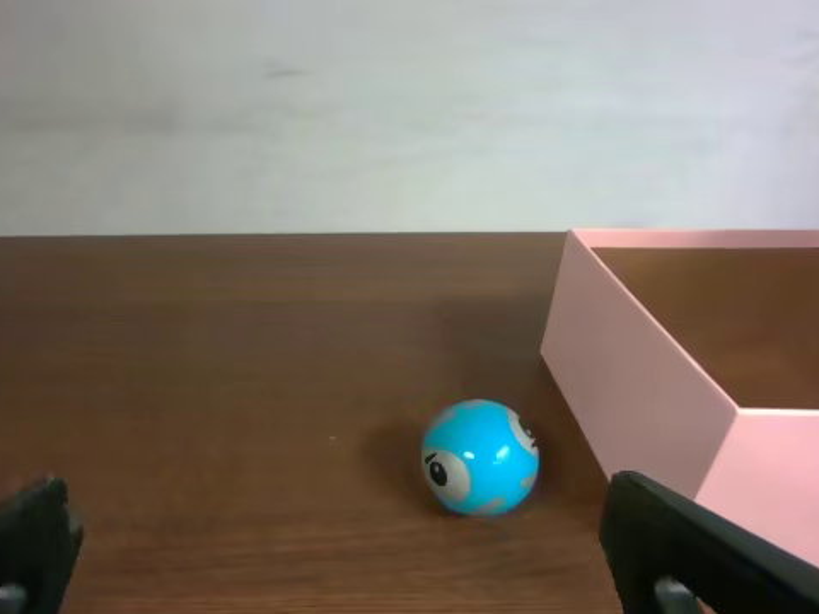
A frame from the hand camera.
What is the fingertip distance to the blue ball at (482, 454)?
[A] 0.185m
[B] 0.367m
[A] 0.185m
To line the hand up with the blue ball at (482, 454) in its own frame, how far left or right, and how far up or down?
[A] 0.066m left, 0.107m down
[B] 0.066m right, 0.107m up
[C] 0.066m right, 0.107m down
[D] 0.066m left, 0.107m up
[C] 0.066m right, 0.107m down
